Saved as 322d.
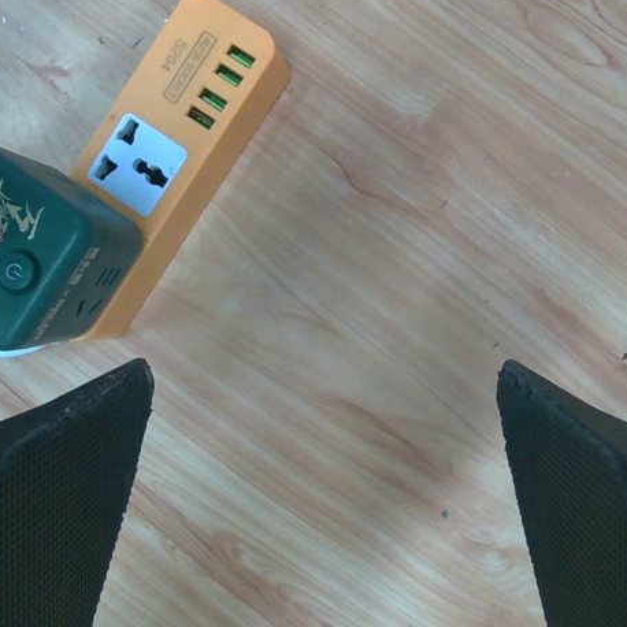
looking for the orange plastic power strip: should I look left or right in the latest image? Left.
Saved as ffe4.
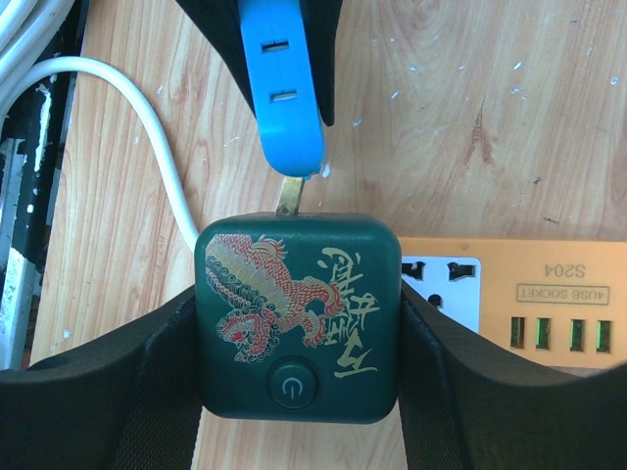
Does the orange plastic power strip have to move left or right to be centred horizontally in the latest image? Left.
